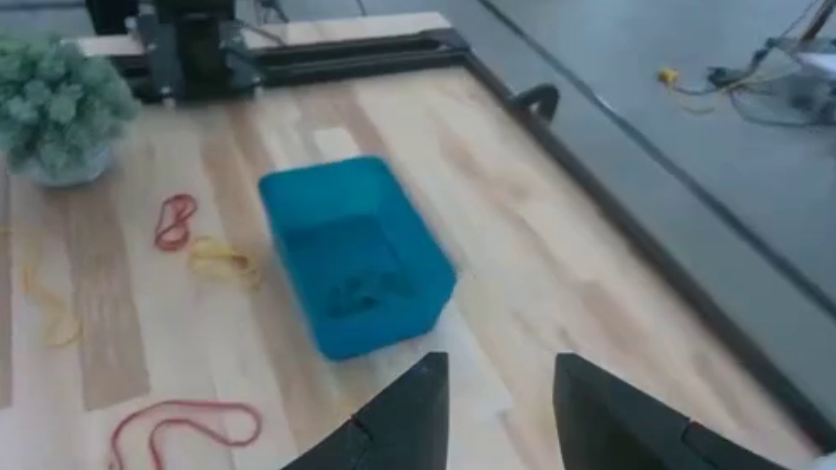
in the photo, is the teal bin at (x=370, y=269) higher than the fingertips Yes.
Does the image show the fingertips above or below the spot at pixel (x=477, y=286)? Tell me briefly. In the image, the fingertips are below the spot at pixel (x=477, y=286).
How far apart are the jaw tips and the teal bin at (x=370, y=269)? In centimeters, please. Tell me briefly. It measures 43.5 centimetres.
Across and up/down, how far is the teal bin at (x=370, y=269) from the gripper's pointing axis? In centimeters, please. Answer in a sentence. Move the gripper 9.2 centimetres to the left and 12.2 centimetres down.
